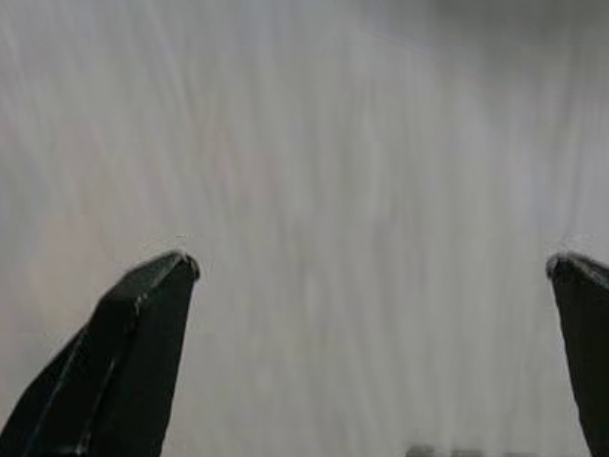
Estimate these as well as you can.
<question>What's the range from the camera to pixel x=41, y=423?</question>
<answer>About 0.070 metres.</answer>
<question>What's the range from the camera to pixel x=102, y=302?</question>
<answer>About 0.084 metres.</answer>
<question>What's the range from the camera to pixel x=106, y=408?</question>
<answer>About 0.069 metres.</answer>
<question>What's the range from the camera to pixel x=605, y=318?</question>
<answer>About 0.090 metres.</answer>
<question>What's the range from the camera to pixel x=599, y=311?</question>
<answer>About 0.093 metres.</answer>
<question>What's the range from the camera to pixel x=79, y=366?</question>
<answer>About 0.074 metres.</answer>
